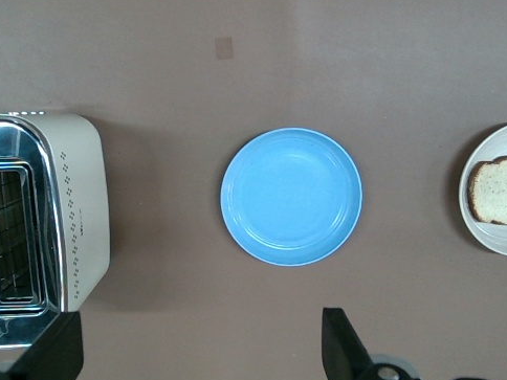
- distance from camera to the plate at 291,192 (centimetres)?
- 58.4 centimeters
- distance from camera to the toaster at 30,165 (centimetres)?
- 40.0 centimeters
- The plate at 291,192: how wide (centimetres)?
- 19.9 centimeters
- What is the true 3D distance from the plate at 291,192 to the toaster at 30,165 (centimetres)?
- 34.2 centimeters
